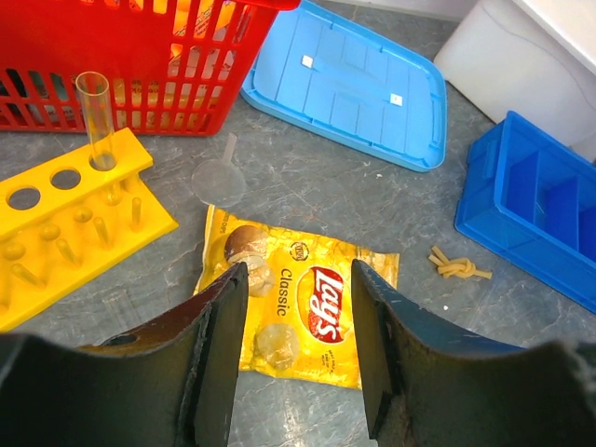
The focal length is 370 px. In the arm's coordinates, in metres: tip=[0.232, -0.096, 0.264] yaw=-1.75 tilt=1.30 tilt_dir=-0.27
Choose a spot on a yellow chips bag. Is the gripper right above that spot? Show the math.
Yellow chips bag: at (299, 330)
Spot straight below the gripper: (217, 340)
Gap right in the image ≈ 0.080 m
Gap up in the image ≈ 0.011 m
Image right, in the arm's axes = (cos(yaw), sin(yaw)) = (cos(-1.75), sin(-1.75)) = (-0.178, -0.984)
Image up, in the arm's axes = (-sin(yaw), cos(yaw)) = (0.984, -0.178)
Move = gap right · image right + gap up · image up = 0.080 · (-0.178, -0.984) + 0.011 · (0.984, -0.178) = (-0.003, -0.081) m
New position = tip + move = (0.232, -0.096) + (-0.003, -0.081) = (0.229, -0.177) m
Distance to move = √((-0.003)² + (-0.081)²) = 0.081 m
Lined up (within 0.02 m)? 0.081 ≥ 0.02, so no
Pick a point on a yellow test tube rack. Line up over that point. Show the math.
Yellow test tube rack: at (60, 242)
Spot straight below the gripper: (217, 340)
Gap right in the image ≈ -0.138 m
Gap up in the image ≈ 0.059 m
Image right, in the arm's axes = (cos(yaw), sin(yaw)) = (cos(-1.75), sin(-1.75)) = (-0.178, -0.984)
Image up, in the arm's axes = (-sin(yaw), cos(yaw)) = (0.984, -0.178)
Move = gap right · image right + gap up · image up = -0.138 · (-0.178, -0.984) + 0.059 · (0.984, -0.178) = (0.083, 0.125) m
New position = tip + move = (0.232, -0.096) + (0.083, 0.125) = (0.315, 0.029) m
Distance to move = √(0.083² + 0.125²) = 0.150 m
Lined up already (within 0.02 m)? 0.150 ≥ 0.02, so no
